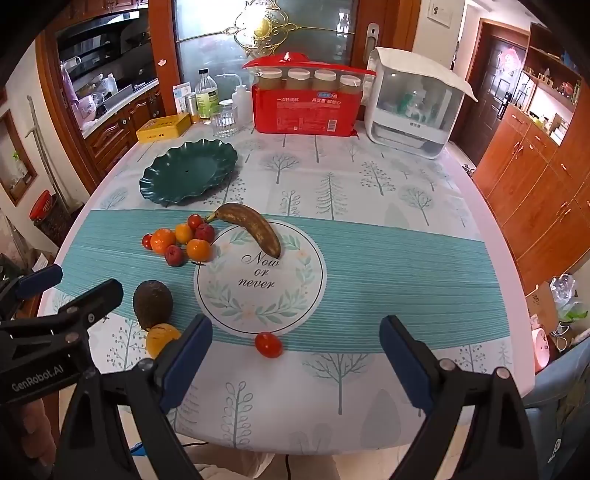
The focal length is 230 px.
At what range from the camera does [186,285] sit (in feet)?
1.043

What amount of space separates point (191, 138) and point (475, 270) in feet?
2.686

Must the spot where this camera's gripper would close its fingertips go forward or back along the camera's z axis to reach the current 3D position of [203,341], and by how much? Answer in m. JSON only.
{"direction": "back", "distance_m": 0.026}

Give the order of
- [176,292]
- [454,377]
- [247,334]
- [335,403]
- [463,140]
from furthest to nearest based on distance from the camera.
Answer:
[463,140] > [176,292] > [247,334] > [335,403] > [454,377]

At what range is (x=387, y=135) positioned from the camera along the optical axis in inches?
21.73

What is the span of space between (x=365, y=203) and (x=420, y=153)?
0.342 meters

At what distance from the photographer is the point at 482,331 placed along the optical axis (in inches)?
11.21

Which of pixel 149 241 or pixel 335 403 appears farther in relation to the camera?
pixel 149 241

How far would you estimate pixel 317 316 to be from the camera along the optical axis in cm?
30.5

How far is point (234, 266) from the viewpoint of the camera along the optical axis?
13.46 inches

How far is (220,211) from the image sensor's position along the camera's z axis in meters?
0.372

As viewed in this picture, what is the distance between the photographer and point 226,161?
0.471m

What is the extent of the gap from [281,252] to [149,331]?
0.230m

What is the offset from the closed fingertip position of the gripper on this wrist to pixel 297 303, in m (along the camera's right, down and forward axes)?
(0.001, 0.033, 0.185)

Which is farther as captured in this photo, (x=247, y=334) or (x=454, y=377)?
(x=247, y=334)

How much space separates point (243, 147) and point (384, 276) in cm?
45.8

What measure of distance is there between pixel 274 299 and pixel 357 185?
30.6 centimetres

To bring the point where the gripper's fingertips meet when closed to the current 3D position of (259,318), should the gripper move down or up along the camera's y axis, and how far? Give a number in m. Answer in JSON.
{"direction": "down", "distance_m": 0.051}

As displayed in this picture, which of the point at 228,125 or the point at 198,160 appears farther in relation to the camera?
the point at 228,125

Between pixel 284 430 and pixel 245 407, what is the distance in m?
0.057

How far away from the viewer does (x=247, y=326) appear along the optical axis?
0.956 ft

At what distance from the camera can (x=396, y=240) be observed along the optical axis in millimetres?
385

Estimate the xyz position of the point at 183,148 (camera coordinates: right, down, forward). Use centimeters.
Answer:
(-29.9, -27.9, 49.9)

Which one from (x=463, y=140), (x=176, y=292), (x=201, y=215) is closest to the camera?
(x=176, y=292)

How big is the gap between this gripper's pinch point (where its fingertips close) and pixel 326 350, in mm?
179

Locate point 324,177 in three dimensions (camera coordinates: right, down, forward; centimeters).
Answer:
(6.2, -16.7, 47.1)

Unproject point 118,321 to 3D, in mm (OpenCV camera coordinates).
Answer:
(-289, 110, 271)
